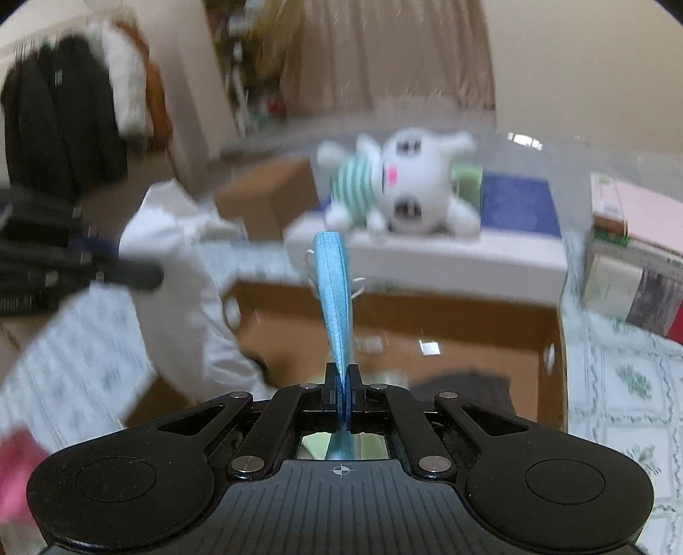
Depth-wise, the spot at pixel <360, 234> or the spot at pixel <289, 152>: which comes first? the spot at pixel <360, 234>
What's the camera depth reading for the spot at pixel <592, 223>? 9.8 inches
What's the distance to the spot at pixel <318, 53> from the camera position? 62.9 inches
Who's closer to the camera, the spot at pixel <123, 382> or the spot at pixel <518, 257>? the spot at pixel <518, 257>
Find the depth of the spot at pixel <400, 212>. 13.2 inches
